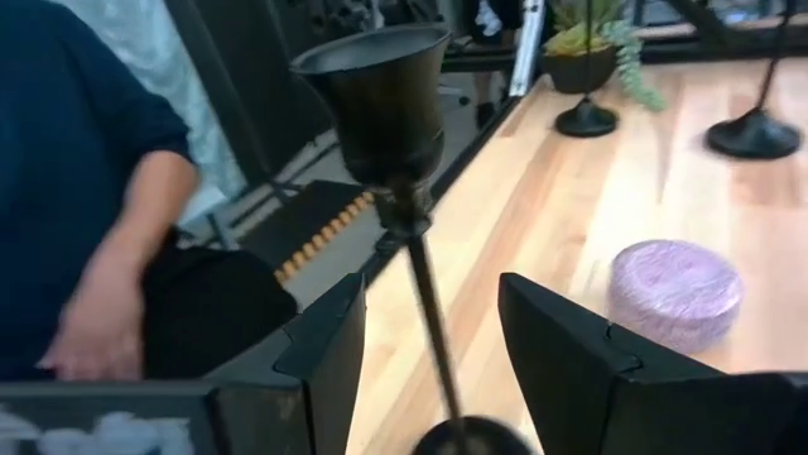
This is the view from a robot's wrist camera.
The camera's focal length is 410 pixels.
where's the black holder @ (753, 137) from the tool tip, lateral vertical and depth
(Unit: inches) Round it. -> 12 to the right, 0 up and 10 forward
